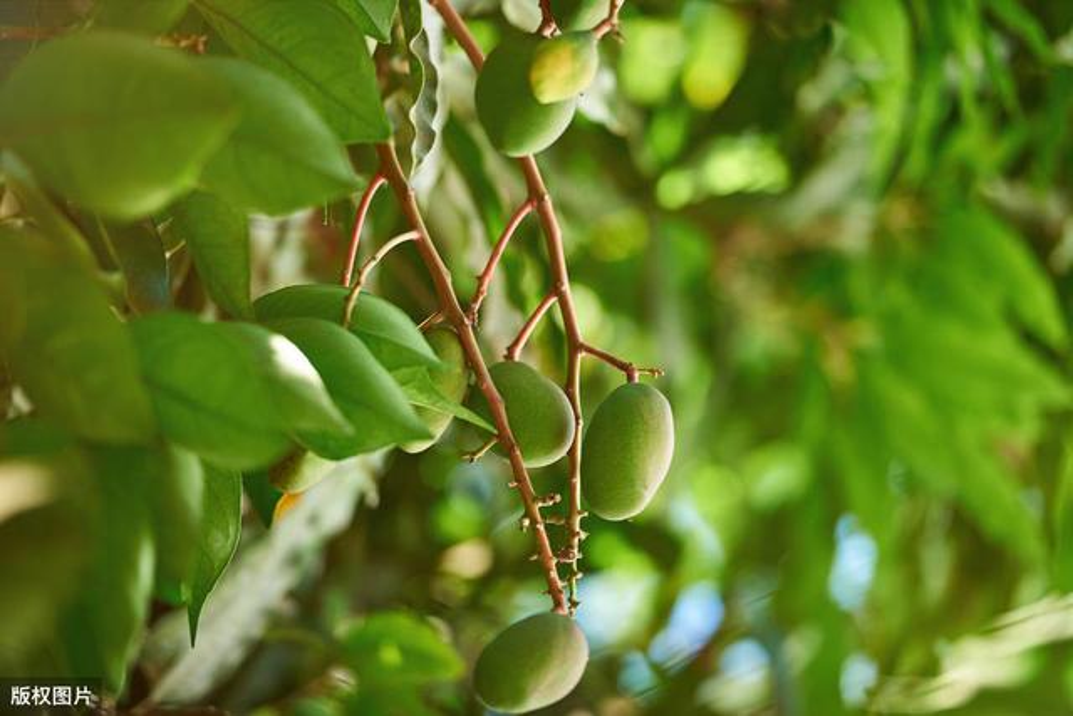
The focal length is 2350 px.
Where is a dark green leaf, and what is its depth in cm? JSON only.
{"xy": [232, 389], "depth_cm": 90.0}
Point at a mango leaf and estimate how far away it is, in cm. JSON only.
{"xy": [113, 574], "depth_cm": 85.7}
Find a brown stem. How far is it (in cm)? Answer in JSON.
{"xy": [475, 366], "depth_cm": 118.8}
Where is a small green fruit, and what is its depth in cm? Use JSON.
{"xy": [627, 451], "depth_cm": 119.5}
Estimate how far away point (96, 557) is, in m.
0.86
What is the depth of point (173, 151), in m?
0.85
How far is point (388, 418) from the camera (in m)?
0.98
